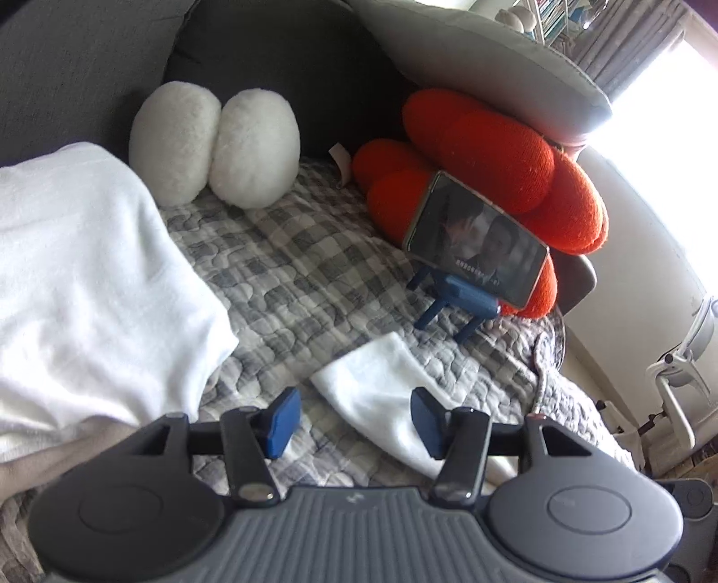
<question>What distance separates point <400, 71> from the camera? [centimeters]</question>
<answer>43.3 cm</answer>
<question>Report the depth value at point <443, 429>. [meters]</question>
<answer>0.101 m</answer>
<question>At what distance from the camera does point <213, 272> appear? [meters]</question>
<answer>0.241 m</answer>
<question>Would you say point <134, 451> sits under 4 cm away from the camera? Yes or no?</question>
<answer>no</answer>
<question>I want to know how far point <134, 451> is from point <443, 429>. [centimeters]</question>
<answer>9.4 cm</answer>
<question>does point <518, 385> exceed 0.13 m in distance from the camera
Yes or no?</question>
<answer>yes</answer>
